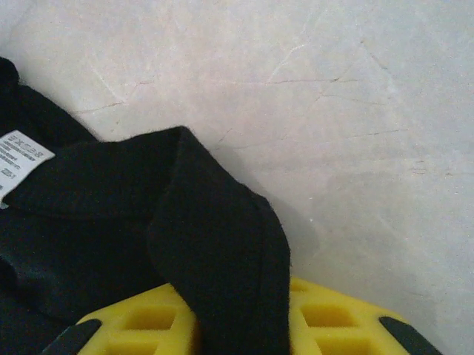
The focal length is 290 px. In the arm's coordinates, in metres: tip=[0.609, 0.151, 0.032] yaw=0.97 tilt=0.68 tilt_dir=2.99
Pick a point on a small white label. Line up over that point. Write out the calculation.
Small white label: at (21, 159)
Where the gripper would land: (238, 288)
Error right in the image ≈ -0.091 m
Error up in the image ≈ 0.048 m
Image right, in the arm's axes = (cos(yaw), sin(yaw)) = (cos(0.97), sin(0.97)) = (0.565, 0.825)
Image up, in the arm's axes = (-sin(yaw), cos(yaw)) = (-0.825, 0.565)
Move = error right × image right + error up × image up = -0.091 × (0.565, 0.825) + 0.048 × (-0.825, 0.565) = (-0.091, -0.048) m
Target = tip + move = (0.609, 0.151) + (-0.091, -0.048) = (0.518, 0.103) m
Distance to move = √((-0.091)² + (-0.048)²) = 0.103 m
Lined up before moving (within 0.02 m)? 0.103 ≥ 0.02, so no
